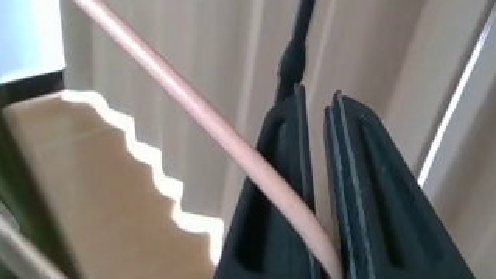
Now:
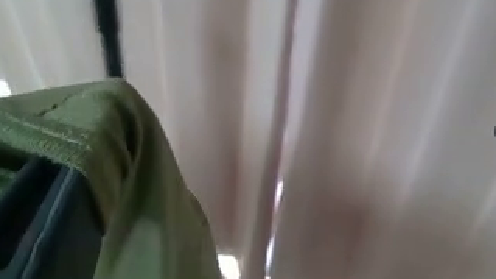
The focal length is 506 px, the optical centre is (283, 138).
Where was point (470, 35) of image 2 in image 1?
out of view
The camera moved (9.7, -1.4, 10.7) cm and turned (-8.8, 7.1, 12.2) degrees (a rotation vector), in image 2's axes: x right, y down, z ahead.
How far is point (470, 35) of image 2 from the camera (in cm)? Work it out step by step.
In image 1: out of view, so can't triangulate
Estimated depth ~ 50.7 cm
